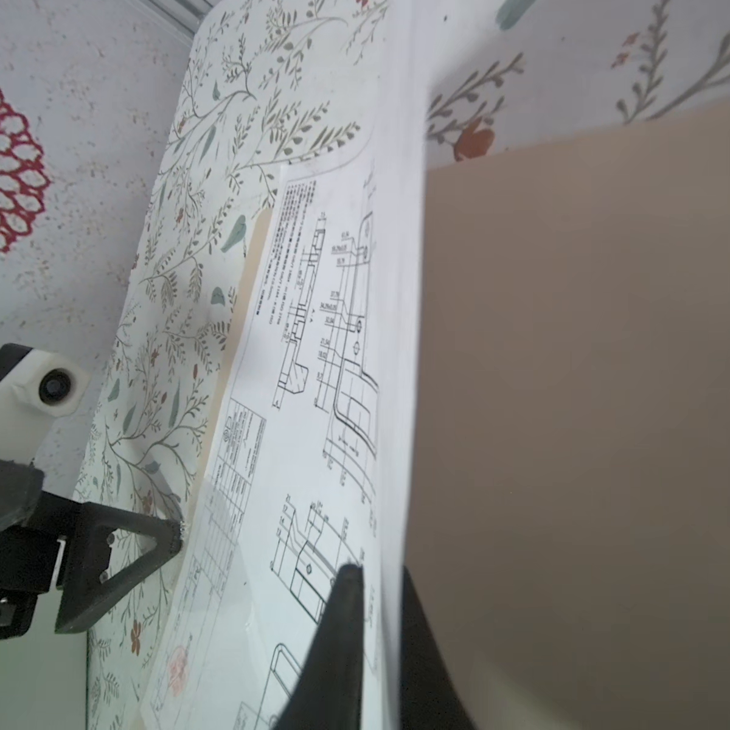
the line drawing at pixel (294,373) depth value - 188 millimetres.
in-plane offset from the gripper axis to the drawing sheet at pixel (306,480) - Left: 25 millimetres, then down: 31 millimetres.
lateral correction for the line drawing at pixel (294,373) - Left.
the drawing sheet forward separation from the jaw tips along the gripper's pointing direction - 67 millimetres.
